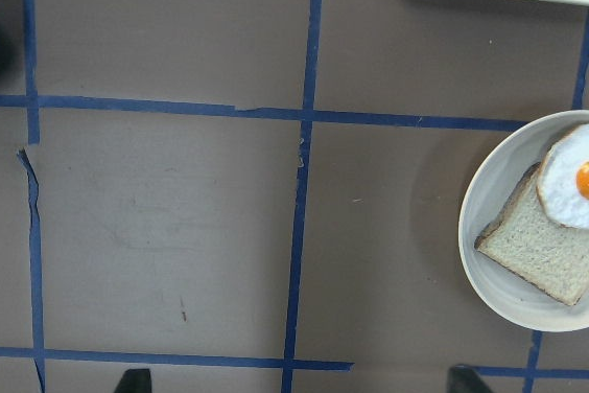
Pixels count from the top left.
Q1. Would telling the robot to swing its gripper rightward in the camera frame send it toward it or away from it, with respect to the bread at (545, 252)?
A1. Toward it

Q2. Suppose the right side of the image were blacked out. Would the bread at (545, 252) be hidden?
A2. Yes

